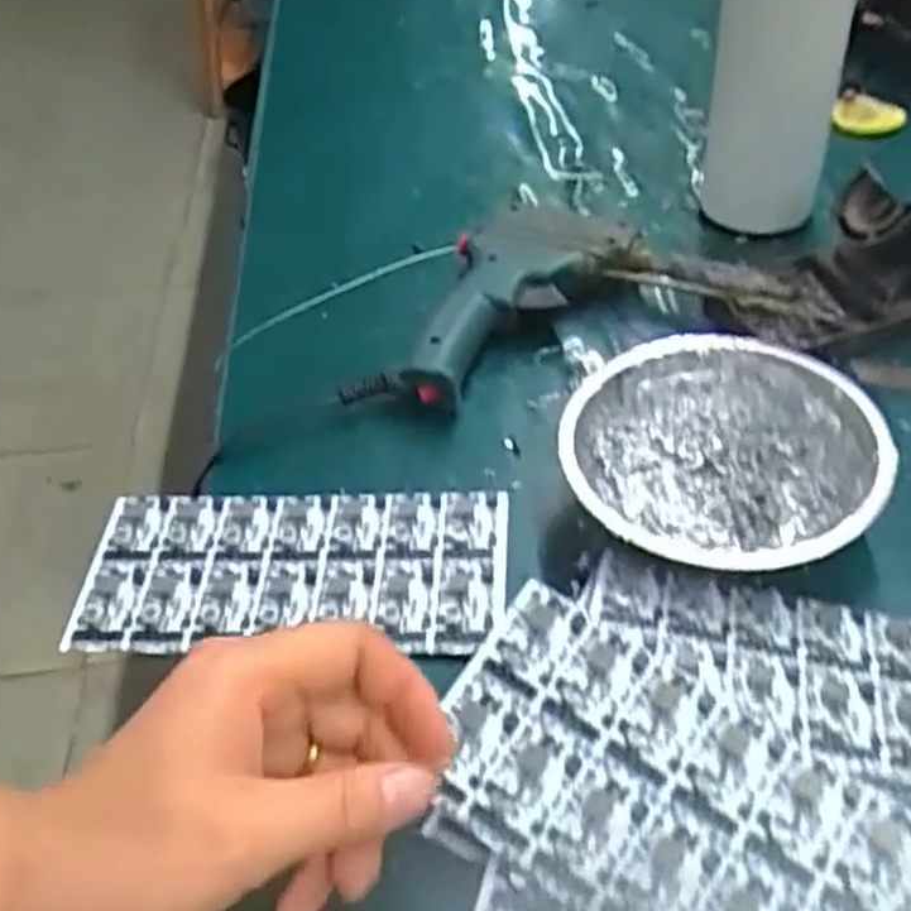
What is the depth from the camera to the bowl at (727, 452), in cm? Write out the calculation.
Opposite edges: (557, 452), (898, 452)
True span parallel to the image plane ≈ 14.2 cm
Span in pixels = 898 − 557 = 341 px
Focal length ≈ 1000 px
Distance from the camera = focal length × true span / span in pixels = 1000 × 14.2 / 341 = 41.6 cm
